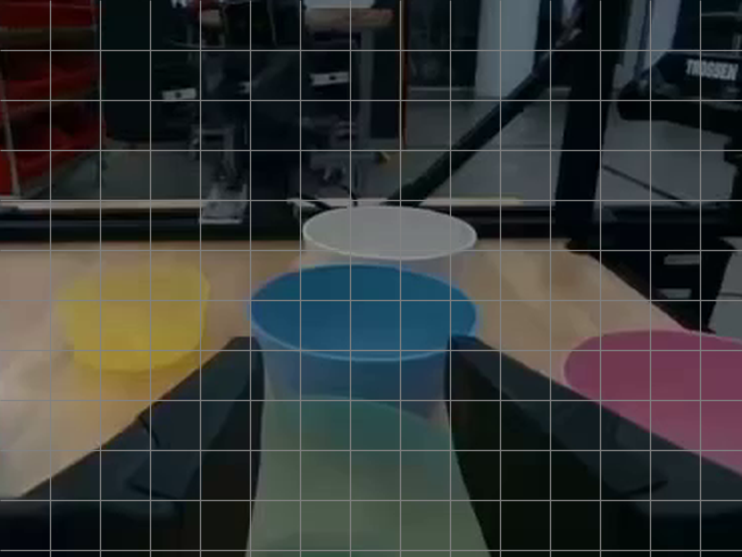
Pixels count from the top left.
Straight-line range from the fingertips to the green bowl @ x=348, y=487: 238 mm.
